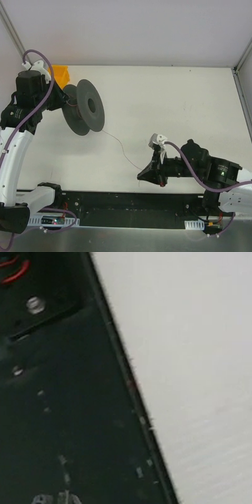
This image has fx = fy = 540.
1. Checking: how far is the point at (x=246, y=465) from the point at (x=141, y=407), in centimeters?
8.4 centimeters
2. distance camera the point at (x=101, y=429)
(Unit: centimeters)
38.8 centimeters
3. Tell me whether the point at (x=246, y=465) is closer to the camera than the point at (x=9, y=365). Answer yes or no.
yes
